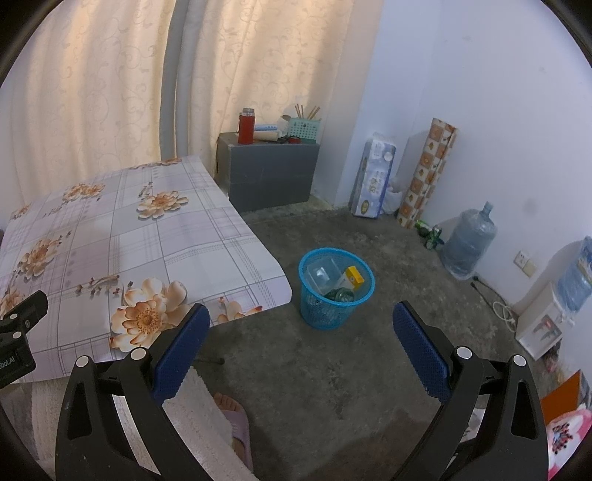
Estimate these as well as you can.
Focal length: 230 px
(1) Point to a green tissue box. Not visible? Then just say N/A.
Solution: N/A
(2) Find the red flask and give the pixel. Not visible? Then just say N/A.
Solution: (245, 127)
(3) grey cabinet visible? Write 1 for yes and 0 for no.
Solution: 1
